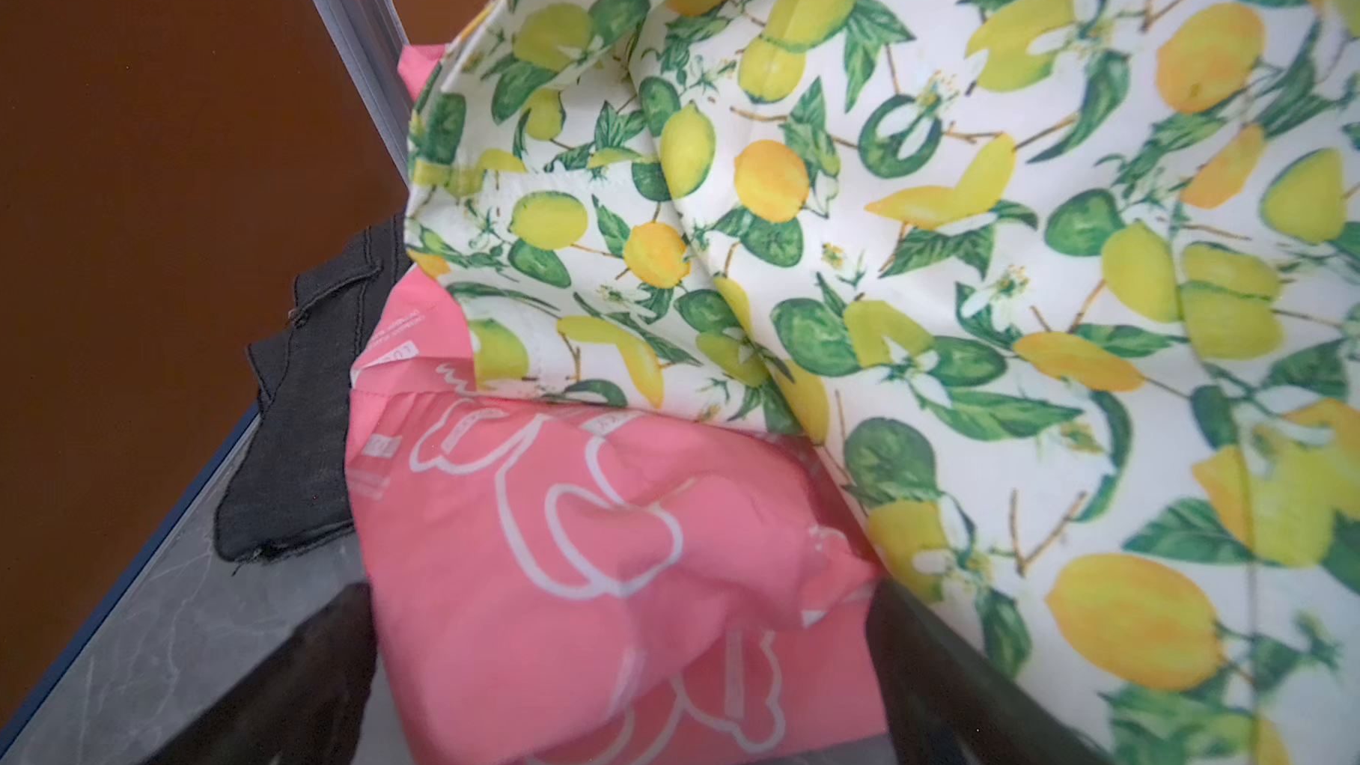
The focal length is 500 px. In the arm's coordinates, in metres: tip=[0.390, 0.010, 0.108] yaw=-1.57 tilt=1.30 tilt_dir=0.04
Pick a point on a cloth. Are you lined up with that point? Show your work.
Cloth: pixel (619, 575)
Spot straight below the gripper: (624, 614)
Offset right in the image ≈ 0.002 m
Offset up in the image ≈ 0.000 m
Image right, in the arm's axes = (cos(yaw), sin(yaw)) = (cos(-1.57), sin(-1.57)) = (0.001, -1.000)
Image up, in the arm's axes = (-sin(yaw), cos(yaw)) = (1.000, 0.001)
Move = offset right · image right + offset up · image up = 0.002 · (0.001, -1.000) + 0.000 · (1.000, 0.001) = (0.000, -0.002) m
Goal = tip + move = (0.390, 0.010) + (0.000, -0.002) = (0.390, 0.008) m
Distance to move = √(0.000² + (-0.002)²) = 0.002 m
Lined up (within 0.02 m)? 0.002 < 0.02, so yes
